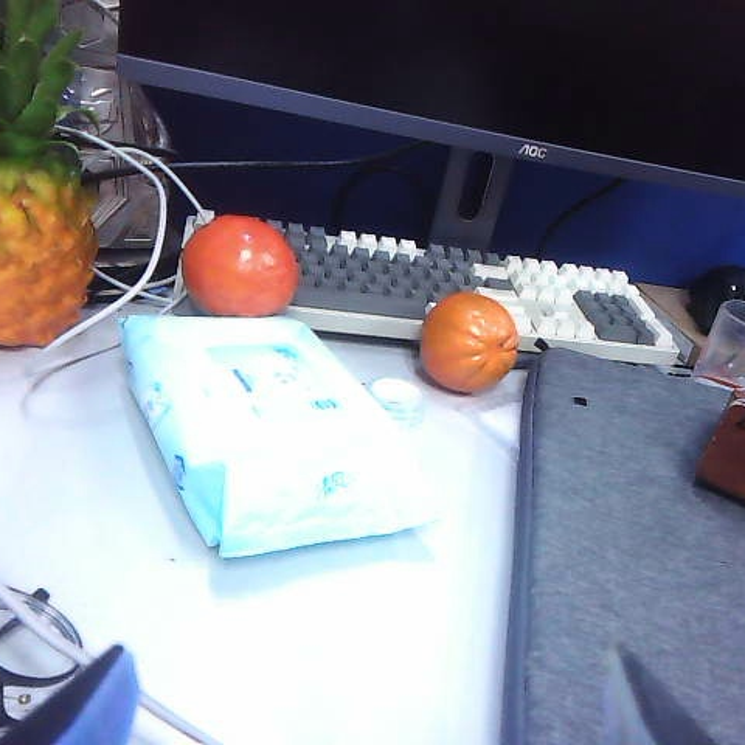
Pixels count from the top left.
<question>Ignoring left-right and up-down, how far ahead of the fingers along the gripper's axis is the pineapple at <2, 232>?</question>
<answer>About 331 mm.</answer>
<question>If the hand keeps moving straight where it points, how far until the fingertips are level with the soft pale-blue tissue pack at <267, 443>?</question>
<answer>About 231 mm.</answer>
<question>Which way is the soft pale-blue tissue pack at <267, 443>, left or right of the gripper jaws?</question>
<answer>Left.</answer>
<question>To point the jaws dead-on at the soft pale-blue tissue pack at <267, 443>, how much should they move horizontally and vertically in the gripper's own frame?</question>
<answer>Left 78 mm, down 125 mm.</answer>
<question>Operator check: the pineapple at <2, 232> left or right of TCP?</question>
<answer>Left.</answer>
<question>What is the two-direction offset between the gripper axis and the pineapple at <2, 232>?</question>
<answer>Left 244 mm, down 47 mm.</answer>
